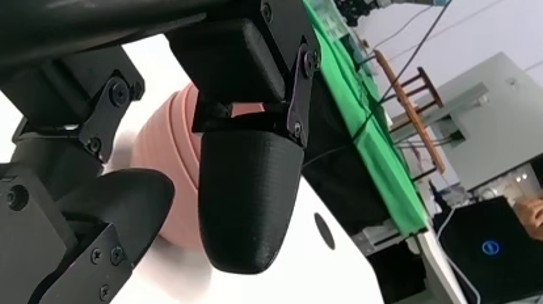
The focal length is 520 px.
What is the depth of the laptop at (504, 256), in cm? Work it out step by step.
Actual size ≈ 36.1 cm
Opposite edges: (472, 205), (530, 295)
Size in the image = √((530 - 472)² + (295 - 205)²) = 107 px
Distance = focal length × actual size / size in the image = 520 × 36.1 / 107 = 175.4 cm
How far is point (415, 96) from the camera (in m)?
1.50
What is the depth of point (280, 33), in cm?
13.0
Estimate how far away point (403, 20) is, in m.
2.33
